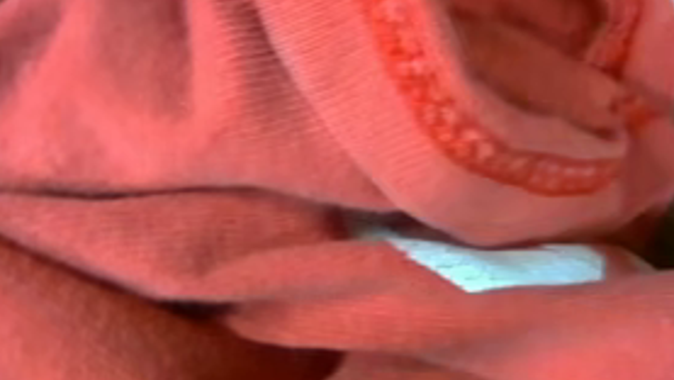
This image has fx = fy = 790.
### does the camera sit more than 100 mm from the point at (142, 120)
no

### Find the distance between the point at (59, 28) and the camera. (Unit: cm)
approximately 8.1 cm

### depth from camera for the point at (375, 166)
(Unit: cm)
approximately 7.6 cm

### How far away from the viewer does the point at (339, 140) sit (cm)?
approximately 7.6 cm

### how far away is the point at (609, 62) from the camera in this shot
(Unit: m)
approximately 0.103 m

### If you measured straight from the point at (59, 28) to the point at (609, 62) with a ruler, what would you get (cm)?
approximately 6.7 cm

